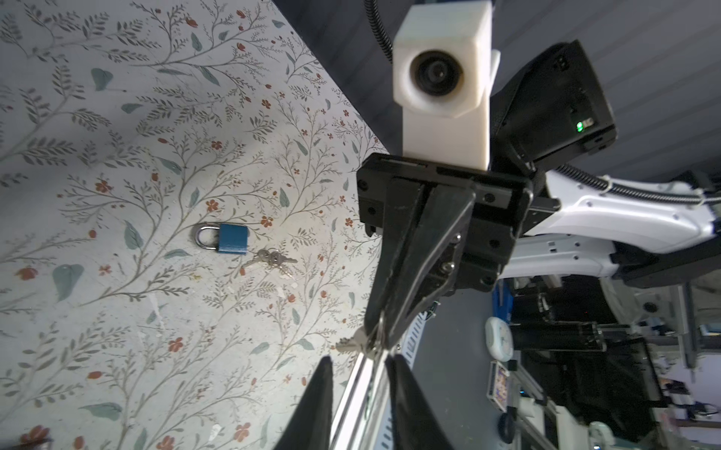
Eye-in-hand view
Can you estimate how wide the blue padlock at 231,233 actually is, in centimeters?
about 3.6 cm
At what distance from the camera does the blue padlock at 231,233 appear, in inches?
about 13.3 in
